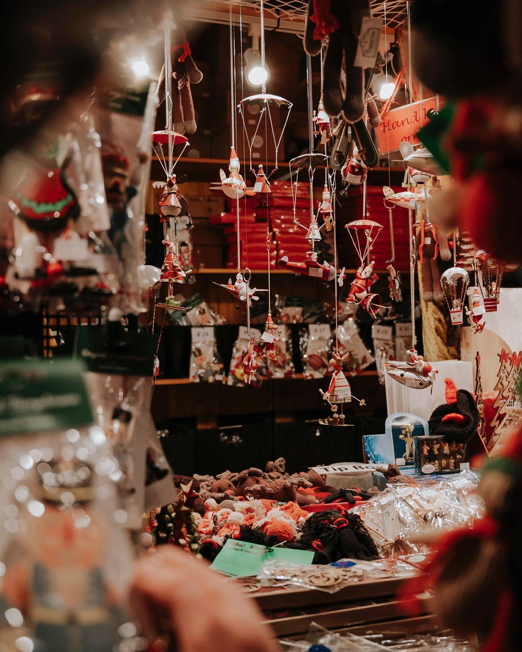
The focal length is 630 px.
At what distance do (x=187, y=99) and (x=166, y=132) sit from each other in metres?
0.43

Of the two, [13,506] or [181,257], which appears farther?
[181,257]

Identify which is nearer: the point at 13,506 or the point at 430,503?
the point at 13,506

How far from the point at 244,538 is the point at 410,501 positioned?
509 millimetres

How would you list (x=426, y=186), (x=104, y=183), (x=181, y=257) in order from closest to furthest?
(x=104, y=183), (x=426, y=186), (x=181, y=257)

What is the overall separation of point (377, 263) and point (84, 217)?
4040 mm

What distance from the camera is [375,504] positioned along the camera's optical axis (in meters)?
1.90

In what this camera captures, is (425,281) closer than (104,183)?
No

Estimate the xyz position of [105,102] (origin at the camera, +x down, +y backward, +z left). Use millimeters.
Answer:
(-236, -669, 164)

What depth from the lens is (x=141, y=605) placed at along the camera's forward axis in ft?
1.78

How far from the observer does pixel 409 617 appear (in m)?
1.26

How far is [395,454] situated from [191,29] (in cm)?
201

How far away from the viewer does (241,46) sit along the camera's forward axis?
4.07m

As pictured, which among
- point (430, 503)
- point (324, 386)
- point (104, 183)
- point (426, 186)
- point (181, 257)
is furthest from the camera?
point (324, 386)

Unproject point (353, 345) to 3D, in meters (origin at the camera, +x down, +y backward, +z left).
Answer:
(0.14, -4.40, -0.64)

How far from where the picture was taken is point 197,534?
4.04 ft

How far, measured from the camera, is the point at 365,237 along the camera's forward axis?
180 inches

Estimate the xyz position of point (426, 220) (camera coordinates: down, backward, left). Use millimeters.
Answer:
(-531, -3186, -832)

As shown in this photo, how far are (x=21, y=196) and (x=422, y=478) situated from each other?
88.4 inches

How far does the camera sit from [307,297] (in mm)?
4824

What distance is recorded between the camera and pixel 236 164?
286 centimetres

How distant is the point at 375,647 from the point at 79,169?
0.94 m

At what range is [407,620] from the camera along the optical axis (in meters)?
1.25
